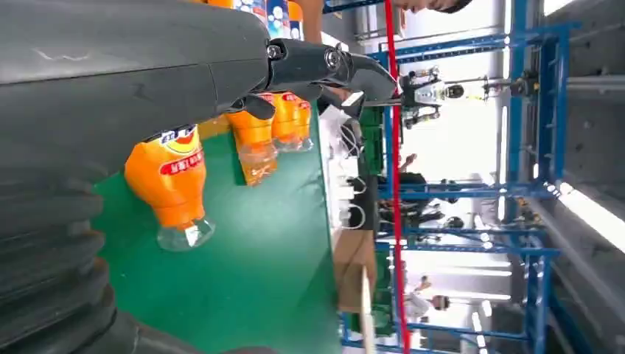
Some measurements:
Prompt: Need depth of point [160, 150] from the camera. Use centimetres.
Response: Roughly 31.1 cm

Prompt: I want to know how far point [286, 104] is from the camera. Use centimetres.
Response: Roughly 58.5 cm

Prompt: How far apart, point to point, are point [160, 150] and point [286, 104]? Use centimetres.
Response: Roughly 31.2 cm

